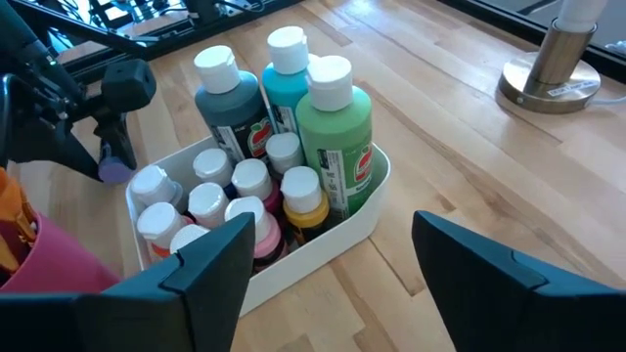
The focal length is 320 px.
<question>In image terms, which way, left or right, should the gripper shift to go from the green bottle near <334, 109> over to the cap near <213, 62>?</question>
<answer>Left</answer>
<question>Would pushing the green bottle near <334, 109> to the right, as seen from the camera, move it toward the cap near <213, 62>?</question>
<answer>No</answer>
